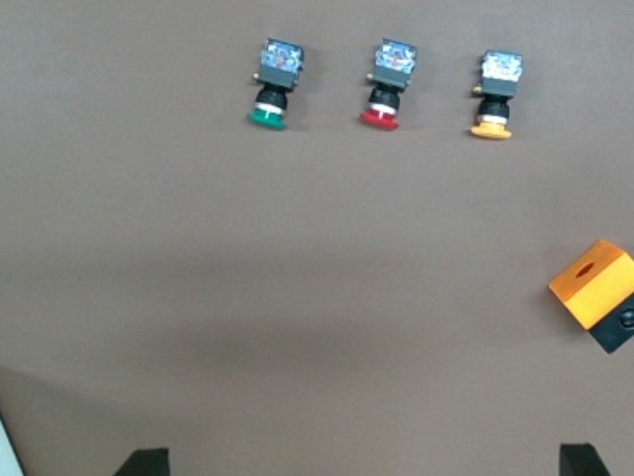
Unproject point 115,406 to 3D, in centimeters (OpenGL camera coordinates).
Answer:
(-20.5, -17.5, -72.3)

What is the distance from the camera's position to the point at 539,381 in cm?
65.6

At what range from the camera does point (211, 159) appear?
667mm

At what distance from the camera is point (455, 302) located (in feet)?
2.149

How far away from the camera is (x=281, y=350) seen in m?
0.689

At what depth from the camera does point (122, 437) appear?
0.727 metres

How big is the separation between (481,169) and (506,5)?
6.22 inches

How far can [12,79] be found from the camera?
26.86 inches

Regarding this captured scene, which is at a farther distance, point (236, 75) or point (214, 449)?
point (214, 449)

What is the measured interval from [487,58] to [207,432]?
472 millimetres

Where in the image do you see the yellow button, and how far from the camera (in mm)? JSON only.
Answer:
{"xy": [494, 92], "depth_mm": 593}

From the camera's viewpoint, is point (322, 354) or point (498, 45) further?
point (322, 354)

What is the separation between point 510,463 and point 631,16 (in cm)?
46.6

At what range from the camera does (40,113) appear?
684 mm

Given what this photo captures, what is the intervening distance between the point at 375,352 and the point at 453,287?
104 millimetres

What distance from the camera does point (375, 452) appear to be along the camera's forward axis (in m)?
0.694

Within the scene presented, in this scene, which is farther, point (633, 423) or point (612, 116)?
point (633, 423)

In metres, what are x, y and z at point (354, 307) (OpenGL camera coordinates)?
(0.039, -0.070, -0.671)
